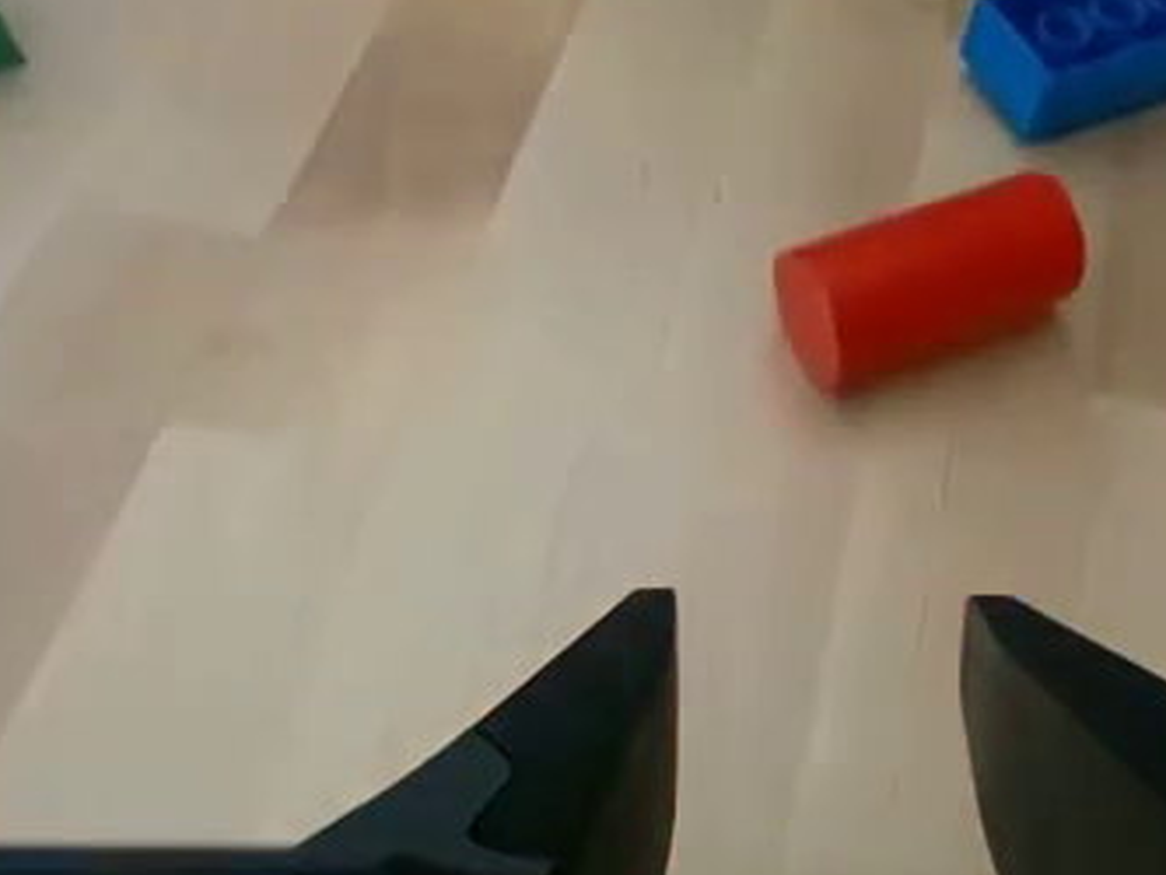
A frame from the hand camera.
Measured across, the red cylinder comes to 3.3 cm.
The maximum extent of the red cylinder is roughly 6.5 cm.
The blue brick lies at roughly 26.9 cm from the camera.
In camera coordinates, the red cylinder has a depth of 22.5 cm.
